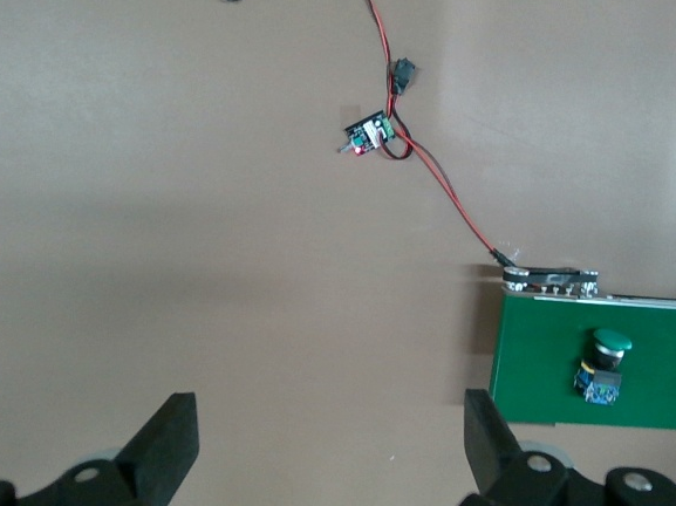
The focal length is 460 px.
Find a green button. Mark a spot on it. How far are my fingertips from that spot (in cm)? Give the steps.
Where the fingertips would meet: pixel (333, 401), depth ~ 16.4 cm
Green button: pixel (614, 341), depth ~ 50.3 cm
Ahead = object depth - fingertip depth = 50.3 - 16.4 = 33.9 cm
Right of the fingertips ~ 29.2 cm
Down from the fingertips ~ 6.2 cm
Distance = sqrt(ahead**2 + right**2 + down**2) = sqrt(33.9**2 + 29.2**2 + 6.2**2) = 45.2 cm
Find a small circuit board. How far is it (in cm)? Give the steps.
Pixel: (367, 134)
Edge pixels: (340, 148), (391, 123)
Size in pixels = sqrt((391 - 340)**2 + (148 - 123)**2) = 57 px
Physical size ~ 6.4 cm
Depth = focal length * physical size / size in pixels = 460 * 6.4 / 57 = 51.6 cm
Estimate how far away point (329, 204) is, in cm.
53.7
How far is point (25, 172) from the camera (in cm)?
51.1
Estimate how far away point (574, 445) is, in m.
0.608
